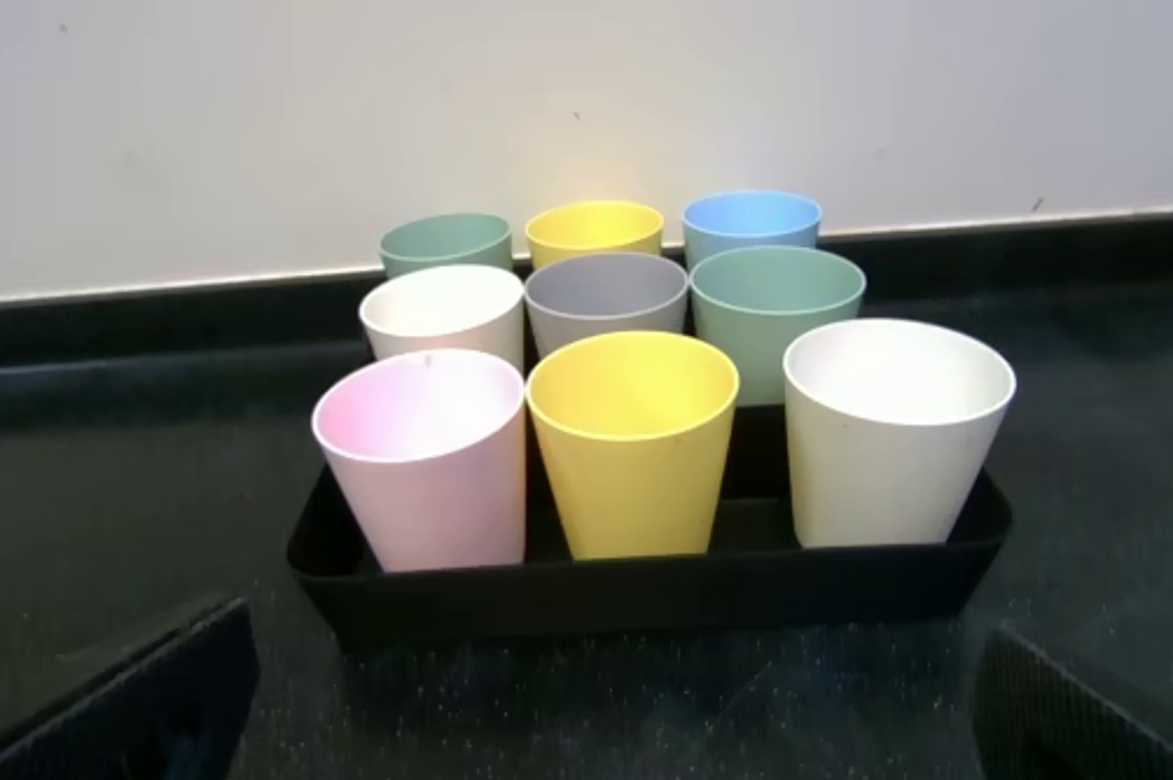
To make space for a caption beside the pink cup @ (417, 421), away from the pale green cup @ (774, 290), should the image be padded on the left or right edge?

Left

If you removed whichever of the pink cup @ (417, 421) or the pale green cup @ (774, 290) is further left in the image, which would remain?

The pale green cup

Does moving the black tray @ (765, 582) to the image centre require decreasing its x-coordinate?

Yes

